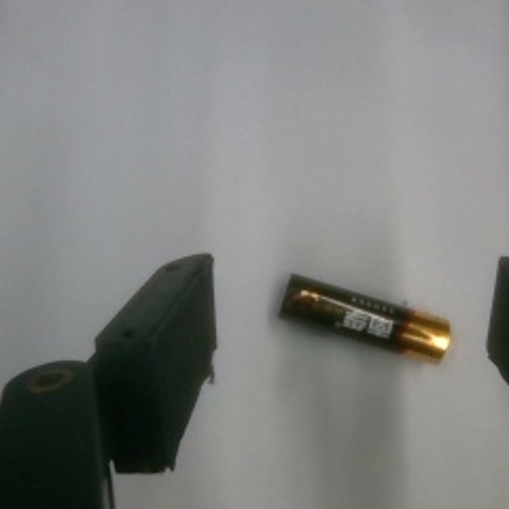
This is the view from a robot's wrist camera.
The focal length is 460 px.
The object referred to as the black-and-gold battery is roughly 5 cm long.
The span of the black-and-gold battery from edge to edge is 1 cm.
